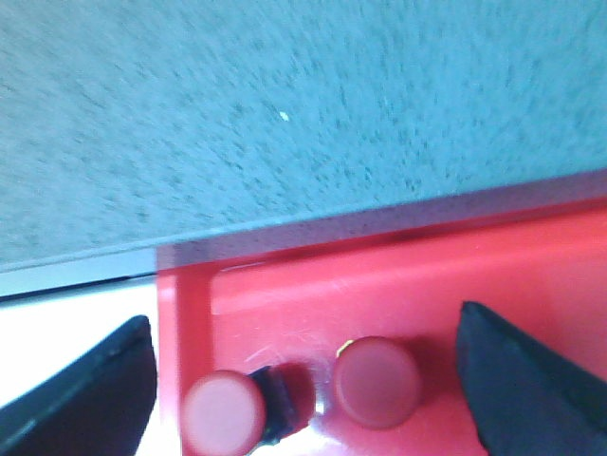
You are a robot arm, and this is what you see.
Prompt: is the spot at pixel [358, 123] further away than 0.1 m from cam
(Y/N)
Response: Y.

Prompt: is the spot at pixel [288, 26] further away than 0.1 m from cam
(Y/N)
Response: Y.

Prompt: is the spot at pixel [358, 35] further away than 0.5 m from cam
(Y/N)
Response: N.

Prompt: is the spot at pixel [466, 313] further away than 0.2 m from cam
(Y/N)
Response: N.

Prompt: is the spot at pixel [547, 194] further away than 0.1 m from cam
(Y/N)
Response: Y.

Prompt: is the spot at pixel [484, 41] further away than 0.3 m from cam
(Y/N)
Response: N.

